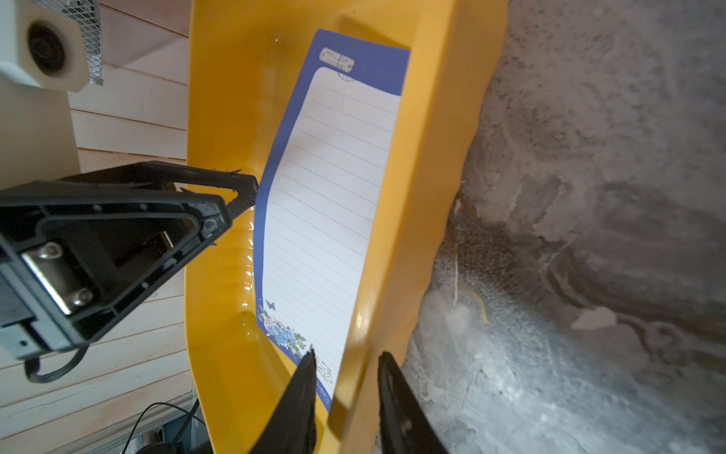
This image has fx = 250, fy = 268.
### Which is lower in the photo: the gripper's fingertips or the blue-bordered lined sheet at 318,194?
The gripper's fingertips.

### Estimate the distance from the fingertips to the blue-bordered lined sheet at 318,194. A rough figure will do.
11 cm.

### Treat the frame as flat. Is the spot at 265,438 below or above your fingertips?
Below.

